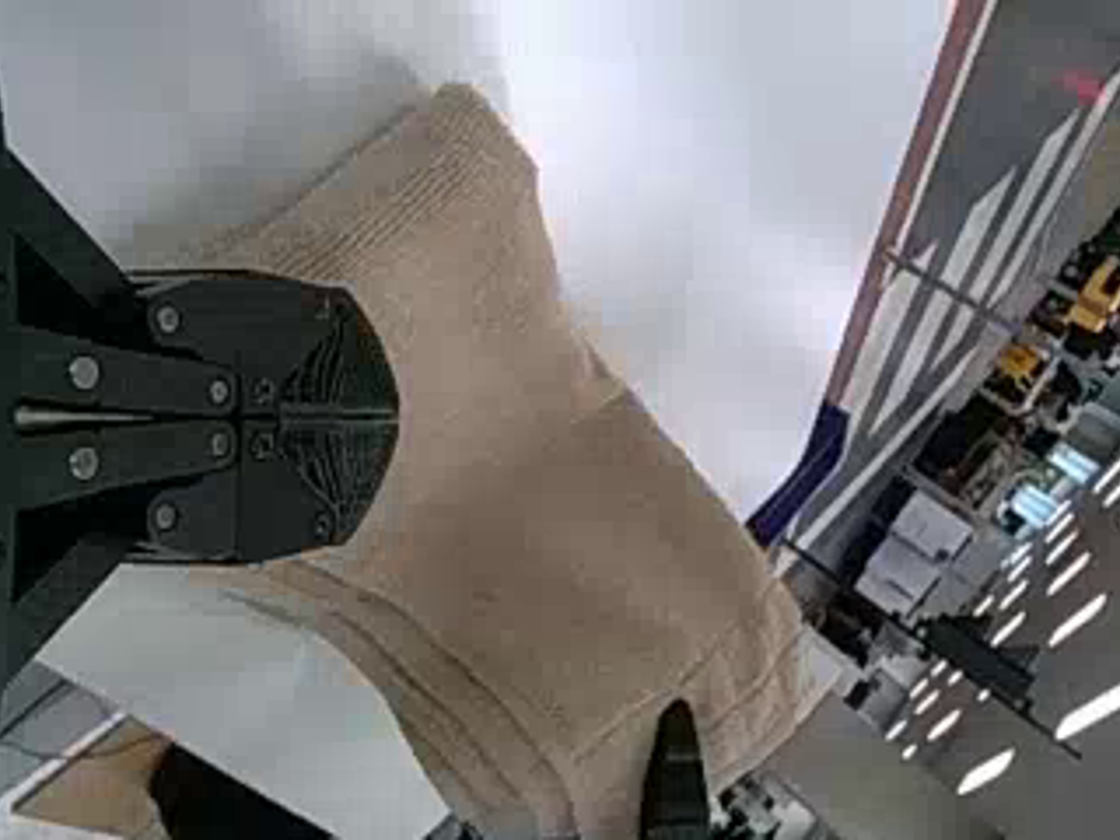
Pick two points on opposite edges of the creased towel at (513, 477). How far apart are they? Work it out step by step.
Physical size ~ 18.0 cm
Edge pixels: (285, 612), (637, 404)
Size in pixels = sqrt((637 - 285)**2 + (612 - 404)**2) = 409 px
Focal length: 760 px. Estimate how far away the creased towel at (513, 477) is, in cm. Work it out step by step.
Distance = focal length * physical size / size in pixels = 760 * 18.0 / 409 = 33.4 cm
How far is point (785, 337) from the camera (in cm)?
62.4
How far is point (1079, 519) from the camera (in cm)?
881.7
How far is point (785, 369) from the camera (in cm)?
67.4
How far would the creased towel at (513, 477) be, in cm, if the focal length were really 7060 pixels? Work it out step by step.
Distance = focal length * physical size / size in pixels = 7060 * 18.0 / 409 = 310.7 cm
